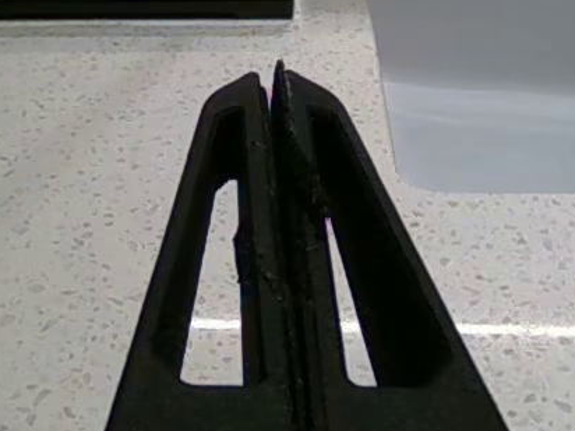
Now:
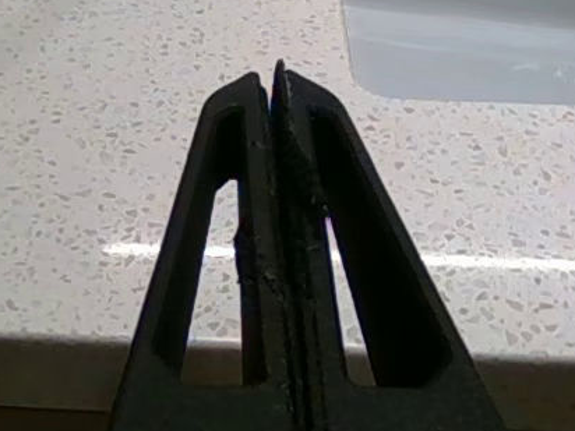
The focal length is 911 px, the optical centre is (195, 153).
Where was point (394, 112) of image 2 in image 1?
[438, 206]
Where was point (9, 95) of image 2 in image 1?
[62, 198]
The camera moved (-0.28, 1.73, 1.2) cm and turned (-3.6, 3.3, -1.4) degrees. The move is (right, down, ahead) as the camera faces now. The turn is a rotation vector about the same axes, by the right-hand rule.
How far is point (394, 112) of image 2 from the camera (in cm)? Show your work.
Match in image 1: (438, 206)
Lens distortion: small
Corrected for the turn = (438, 206) rotated by (3.6, -3.3, 1.4) degrees = (382, 154)
Parallax in y = 154 - 112 = 42 px
Pixels from centre = 154 - 153 = 1 px
Depth = (focal length * move down - pixels from centre * move ahead) / parallax = (911 * 1.73 - 1 * 1.2) / 42 = (1576.03 - 1.2) / 42 = 1574.83 / 42 = 37.5 cm
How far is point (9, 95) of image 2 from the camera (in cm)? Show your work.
Match in image 1: (62, 198)
Lens distortion: small
Corrected for the turn = (62, 198) rotated by (3.6, -3.3, 1.4) degrees = (8, 137)
Parallax in y = 137 - 95 = 42 px
Pixels from centre = 137 - 153 = -16 px
Depth = (focal length * move down - pixels from centre * move ahead) / parallax = (911 * 1.73 - (-16) * 1.2) / 42 = (1576.03 - (-19.2)) / 42 = 1595.23 / 42 = 38.0 cm
